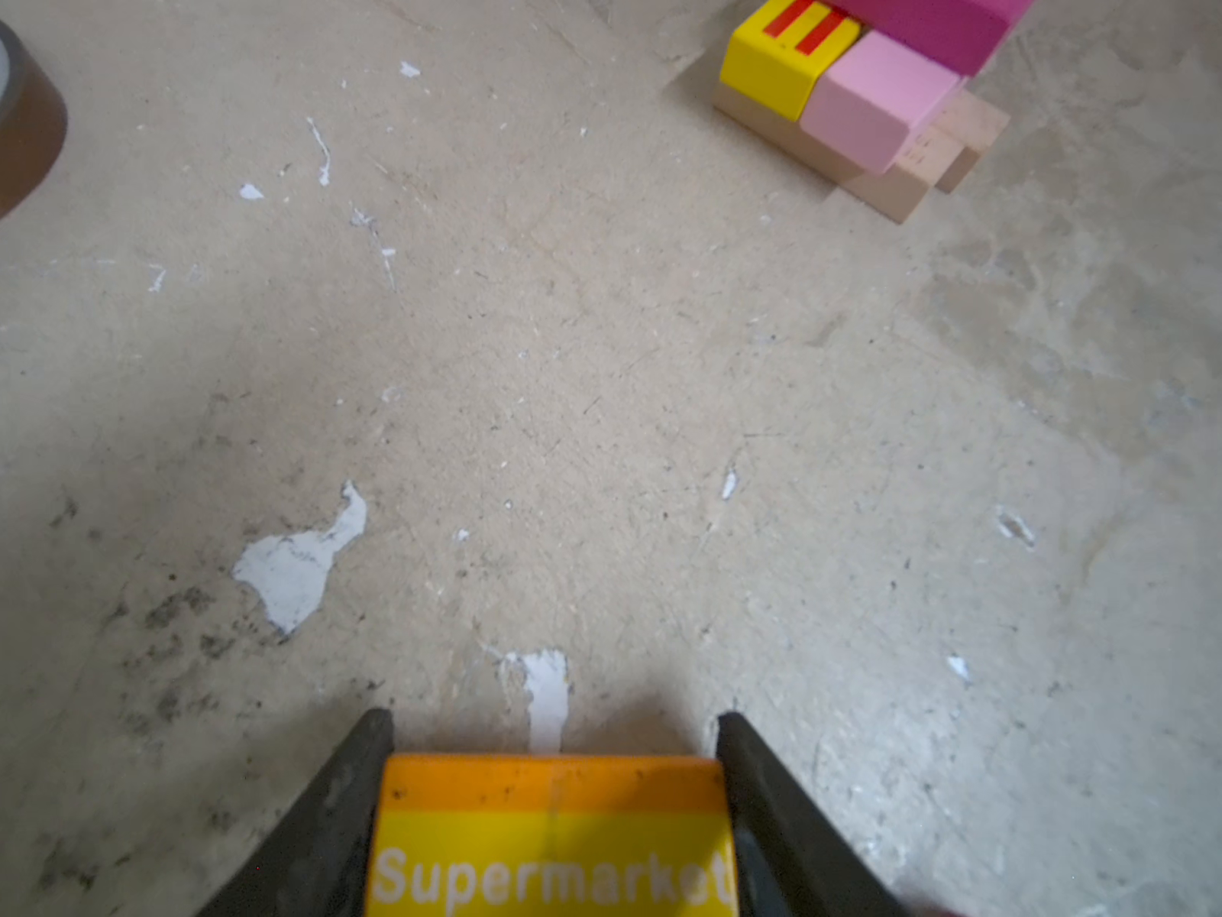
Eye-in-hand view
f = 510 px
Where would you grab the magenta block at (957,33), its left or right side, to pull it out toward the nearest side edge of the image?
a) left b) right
b
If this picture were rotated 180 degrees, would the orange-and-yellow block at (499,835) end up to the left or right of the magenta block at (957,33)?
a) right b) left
a
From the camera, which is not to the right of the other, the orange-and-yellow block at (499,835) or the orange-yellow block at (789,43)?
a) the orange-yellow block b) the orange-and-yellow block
b
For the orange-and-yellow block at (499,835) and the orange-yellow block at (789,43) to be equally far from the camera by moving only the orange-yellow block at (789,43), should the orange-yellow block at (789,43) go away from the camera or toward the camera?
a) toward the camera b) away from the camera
a
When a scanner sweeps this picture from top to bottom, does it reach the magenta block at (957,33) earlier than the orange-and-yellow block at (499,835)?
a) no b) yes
b
